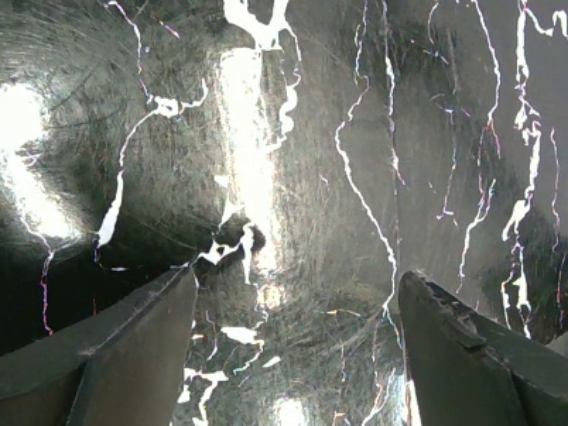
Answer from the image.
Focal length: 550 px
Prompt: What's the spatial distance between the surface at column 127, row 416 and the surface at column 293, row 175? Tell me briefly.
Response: Just about 3.5 inches.

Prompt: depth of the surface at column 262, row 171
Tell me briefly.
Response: The camera is 6.4 inches from the surface at column 262, row 171.

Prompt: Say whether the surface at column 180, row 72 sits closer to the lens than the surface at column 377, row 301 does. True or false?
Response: True.

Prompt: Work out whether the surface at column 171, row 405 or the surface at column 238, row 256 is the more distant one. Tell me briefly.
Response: Probably the surface at column 238, row 256.

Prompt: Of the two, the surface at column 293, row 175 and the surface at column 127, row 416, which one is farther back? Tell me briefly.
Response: The surface at column 293, row 175, I'd say.

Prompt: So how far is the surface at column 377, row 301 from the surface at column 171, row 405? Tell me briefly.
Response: It comes to 3.5 inches.

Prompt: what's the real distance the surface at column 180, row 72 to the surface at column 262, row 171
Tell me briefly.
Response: approx 1.5 inches

